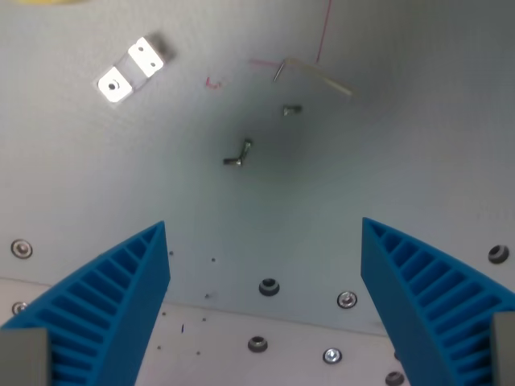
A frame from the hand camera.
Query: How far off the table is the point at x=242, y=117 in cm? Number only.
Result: 0.0
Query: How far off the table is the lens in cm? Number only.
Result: 36.5
